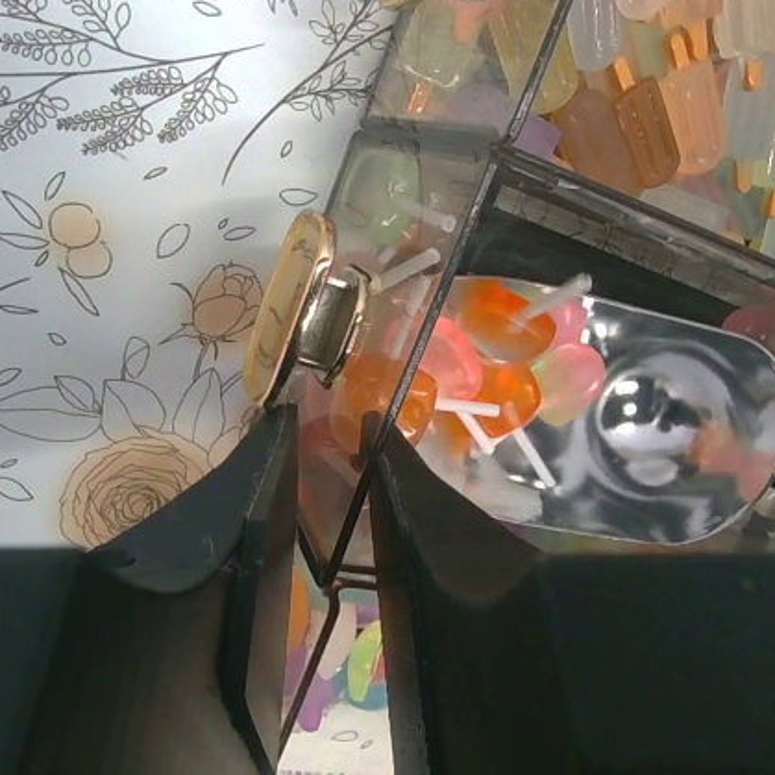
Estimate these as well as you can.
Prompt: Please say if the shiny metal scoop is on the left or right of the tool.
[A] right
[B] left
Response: A

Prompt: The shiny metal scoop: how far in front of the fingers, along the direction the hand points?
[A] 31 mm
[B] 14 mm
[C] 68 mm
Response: B

